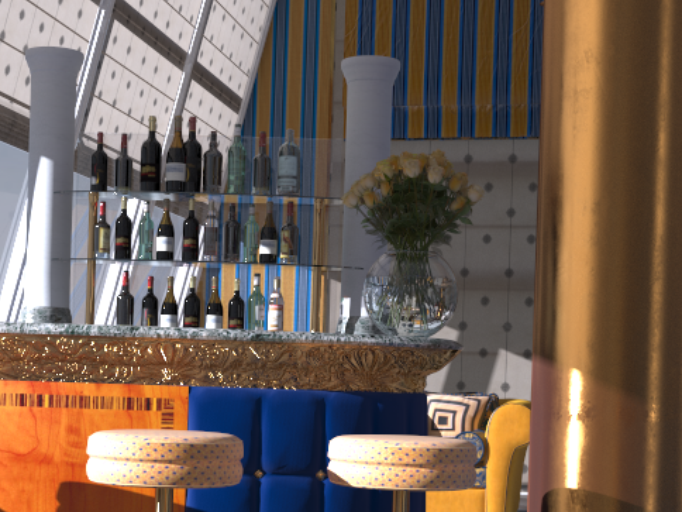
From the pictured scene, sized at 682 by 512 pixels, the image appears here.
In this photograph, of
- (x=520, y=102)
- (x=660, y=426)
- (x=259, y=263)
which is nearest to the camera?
(x=660, y=426)

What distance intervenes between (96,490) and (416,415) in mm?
971

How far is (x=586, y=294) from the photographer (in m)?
3.59

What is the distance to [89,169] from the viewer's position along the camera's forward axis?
4.98 m

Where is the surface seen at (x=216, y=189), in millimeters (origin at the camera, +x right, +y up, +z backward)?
(-554, 290, -5582)

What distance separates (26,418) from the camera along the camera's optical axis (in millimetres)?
3548

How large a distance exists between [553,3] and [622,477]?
141 centimetres

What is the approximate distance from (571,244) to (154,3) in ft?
17.1

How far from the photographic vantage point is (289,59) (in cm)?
1045

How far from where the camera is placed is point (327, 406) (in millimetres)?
3612

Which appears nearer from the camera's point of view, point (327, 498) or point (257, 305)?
point (327, 498)

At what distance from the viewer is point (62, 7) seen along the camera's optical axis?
23.2 feet

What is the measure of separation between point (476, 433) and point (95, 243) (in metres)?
3.67

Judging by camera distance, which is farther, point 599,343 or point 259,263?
point 259,263

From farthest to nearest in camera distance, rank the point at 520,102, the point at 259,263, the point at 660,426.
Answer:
the point at 520,102 > the point at 259,263 > the point at 660,426

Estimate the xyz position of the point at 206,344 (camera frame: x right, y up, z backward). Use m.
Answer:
(-0.38, -0.25, -3.51)

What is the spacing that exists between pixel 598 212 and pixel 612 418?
1.92 ft

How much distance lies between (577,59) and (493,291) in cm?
633

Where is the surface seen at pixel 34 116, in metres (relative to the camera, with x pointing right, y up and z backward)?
(-1.21, 0.55, -4.96)

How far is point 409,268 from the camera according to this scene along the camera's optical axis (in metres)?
3.68

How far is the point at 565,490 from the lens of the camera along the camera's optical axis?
3560 mm

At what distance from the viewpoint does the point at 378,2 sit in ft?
33.5
